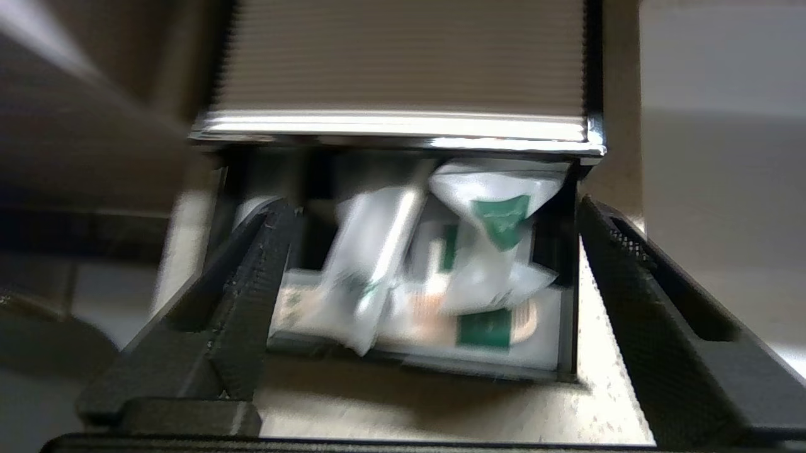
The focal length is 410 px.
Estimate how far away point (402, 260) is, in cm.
23.0
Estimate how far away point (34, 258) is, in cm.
59.4
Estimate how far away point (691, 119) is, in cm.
37.2
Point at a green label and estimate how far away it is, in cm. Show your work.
Position in the image: (497, 218)
Endpoints: (500, 200), (506, 250)
Span in the image = √((506 − 500)² + (250 − 200)²) = 50 px
True span ≈ 2.5 cm
Distance from the camera = focal length × true span ÷ span in the image = 410 × 2.5 ÷ 50 = 20.5 cm
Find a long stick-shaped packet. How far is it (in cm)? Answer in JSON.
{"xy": [378, 251], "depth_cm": 21.7}
